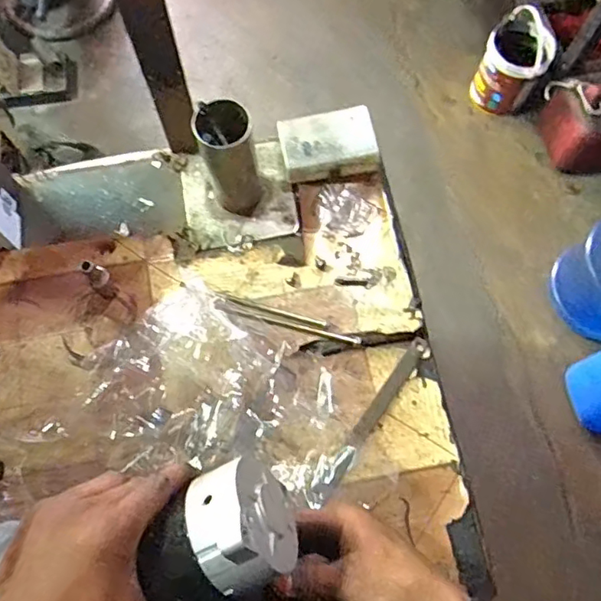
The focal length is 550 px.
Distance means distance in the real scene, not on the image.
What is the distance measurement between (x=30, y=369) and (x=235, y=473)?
11.15 inches

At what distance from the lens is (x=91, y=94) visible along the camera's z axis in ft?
5.644

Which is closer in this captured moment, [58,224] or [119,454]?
[119,454]

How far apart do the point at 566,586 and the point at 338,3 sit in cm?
186.5

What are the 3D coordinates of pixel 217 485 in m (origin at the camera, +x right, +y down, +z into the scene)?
(-0.054, 0.120, 0.356)

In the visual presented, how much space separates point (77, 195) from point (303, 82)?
1.337 meters

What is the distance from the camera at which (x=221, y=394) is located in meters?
0.508

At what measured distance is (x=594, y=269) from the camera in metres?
1.297

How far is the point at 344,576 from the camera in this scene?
0.392 metres

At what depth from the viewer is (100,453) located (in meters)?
0.502

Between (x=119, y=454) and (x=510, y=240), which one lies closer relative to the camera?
(x=119, y=454)

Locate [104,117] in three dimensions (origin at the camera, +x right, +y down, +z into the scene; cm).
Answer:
(-63.7, -59.5, 176.1)

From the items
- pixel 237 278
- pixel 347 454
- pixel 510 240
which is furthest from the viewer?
pixel 510 240

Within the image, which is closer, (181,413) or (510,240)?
(181,413)

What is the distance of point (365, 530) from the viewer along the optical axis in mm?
408

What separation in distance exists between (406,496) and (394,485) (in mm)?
15

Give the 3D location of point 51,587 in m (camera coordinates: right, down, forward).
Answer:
(-0.140, 0.161, 0.308)

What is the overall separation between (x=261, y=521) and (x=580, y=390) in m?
1.239

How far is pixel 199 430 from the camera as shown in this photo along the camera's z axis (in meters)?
0.499

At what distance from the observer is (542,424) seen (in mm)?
1397

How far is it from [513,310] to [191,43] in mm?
1292

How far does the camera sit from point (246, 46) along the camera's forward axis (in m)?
1.756

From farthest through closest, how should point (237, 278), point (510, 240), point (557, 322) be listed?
point (510, 240) > point (557, 322) > point (237, 278)
